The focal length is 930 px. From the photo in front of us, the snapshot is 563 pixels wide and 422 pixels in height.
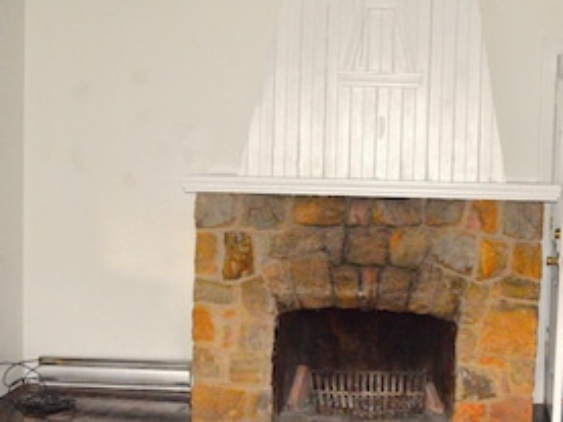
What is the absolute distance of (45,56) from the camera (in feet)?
17.4

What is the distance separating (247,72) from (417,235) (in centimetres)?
143

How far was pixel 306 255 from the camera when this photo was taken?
4450 mm

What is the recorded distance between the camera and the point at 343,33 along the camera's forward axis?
4.31 metres

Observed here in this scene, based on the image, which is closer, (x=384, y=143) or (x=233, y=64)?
(x=384, y=143)

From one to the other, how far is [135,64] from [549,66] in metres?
2.27

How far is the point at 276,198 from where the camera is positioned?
447 cm

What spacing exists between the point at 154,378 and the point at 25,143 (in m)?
1.49

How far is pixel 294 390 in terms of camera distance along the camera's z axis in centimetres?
496

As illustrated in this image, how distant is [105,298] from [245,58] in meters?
1.57

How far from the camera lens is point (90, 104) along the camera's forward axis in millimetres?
5281

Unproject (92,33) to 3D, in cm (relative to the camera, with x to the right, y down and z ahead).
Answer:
(-103, -97, 526)

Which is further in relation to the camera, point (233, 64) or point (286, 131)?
point (233, 64)

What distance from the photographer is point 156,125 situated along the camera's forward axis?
17.2 ft

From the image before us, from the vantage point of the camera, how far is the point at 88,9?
526 cm

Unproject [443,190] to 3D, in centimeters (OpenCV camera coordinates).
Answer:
(73, -9, 415)

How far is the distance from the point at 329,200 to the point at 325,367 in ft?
3.77

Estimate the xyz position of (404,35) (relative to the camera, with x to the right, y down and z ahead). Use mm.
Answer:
(572, -808, 4287)

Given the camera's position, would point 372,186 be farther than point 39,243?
No

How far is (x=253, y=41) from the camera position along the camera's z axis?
5162 millimetres

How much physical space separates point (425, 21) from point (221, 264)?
1494 millimetres
